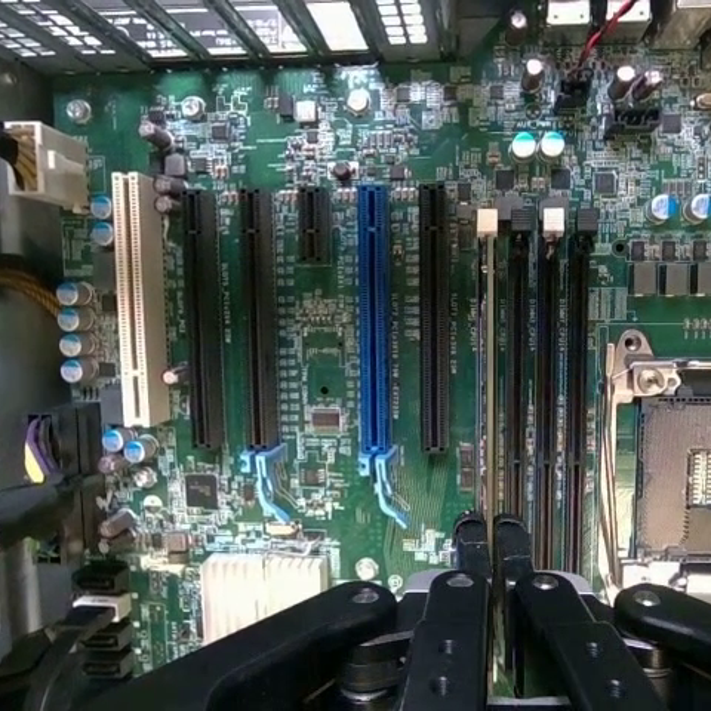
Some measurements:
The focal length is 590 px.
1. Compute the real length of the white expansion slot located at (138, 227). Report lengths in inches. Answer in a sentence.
Physically, the white expansion slot located at (138, 227) is about 3.3 inches in length.
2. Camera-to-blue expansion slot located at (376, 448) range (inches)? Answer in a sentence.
From the viewpoint of this photo, the blue expansion slot located at (376, 448) is 7.9 inches away.
